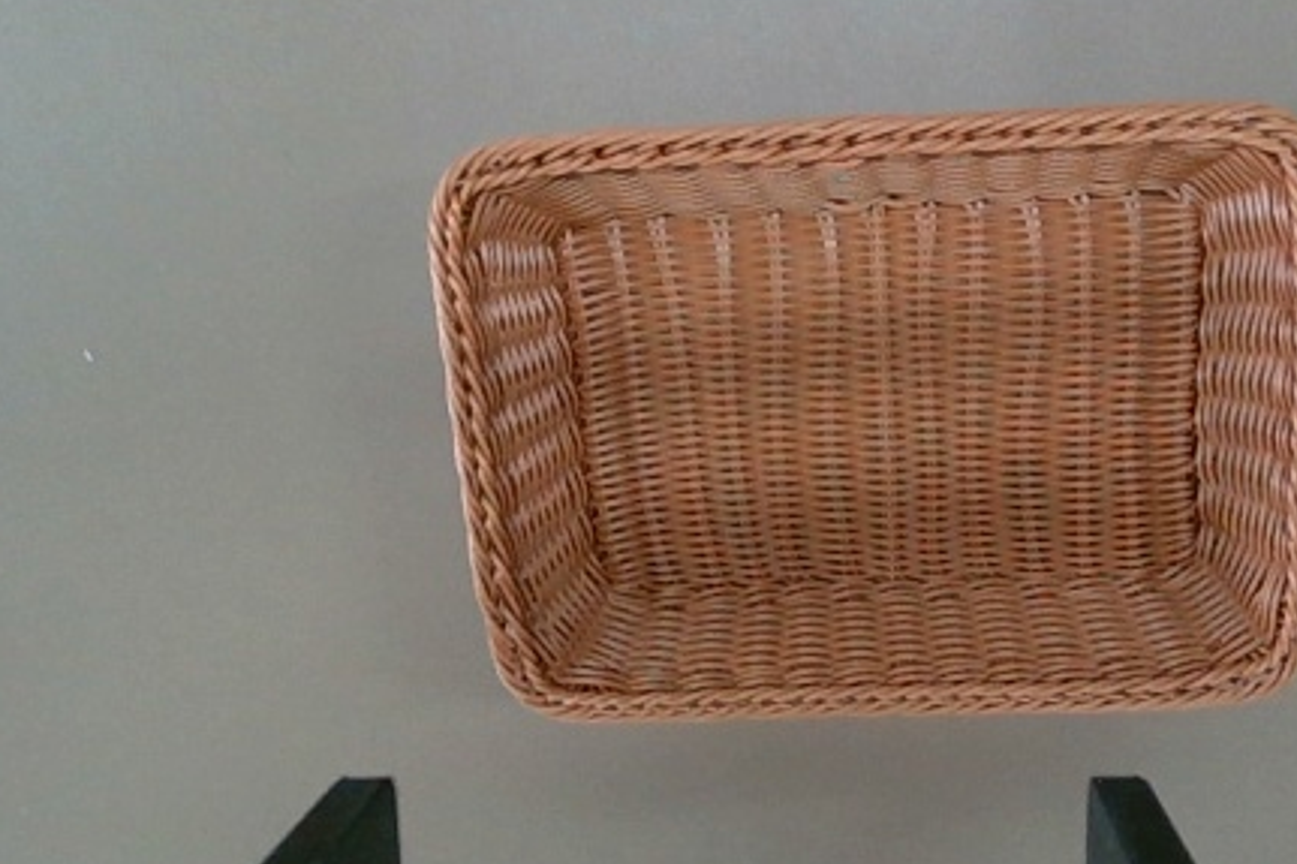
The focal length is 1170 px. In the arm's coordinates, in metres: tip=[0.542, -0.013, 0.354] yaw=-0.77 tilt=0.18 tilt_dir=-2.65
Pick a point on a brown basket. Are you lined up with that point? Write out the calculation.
Brown basket: at (868, 139)
Spot straight below the gripper: (839, 296)
Gap right in the image ≈ 0.015 m
Gap up in the image ≈ 0.070 m
Image right, in the arm's axes = (cos(yaw), sin(yaw)) = (cos(-0.77), sin(-0.77)) = (0.718, -0.696)
Image up, in the arm's axes = (-sin(yaw), cos(yaw)) = (0.696, 0.718)
Move = gap right * image right + gap up * image up = 0.015 * (0.718, -0.696) + 0.070 * (0.696, 0.718) = (0.059, 0.040) m
Target = tip + move = (0.542, -0.013) + (0.059, 0.040) = (0.601, 0.027) m
Length of the move = sqrt(0.059^2 + 0.040^2) = 0.071 m
Lined up (within 0.02 m)? 0.071 >= 0.02, so no
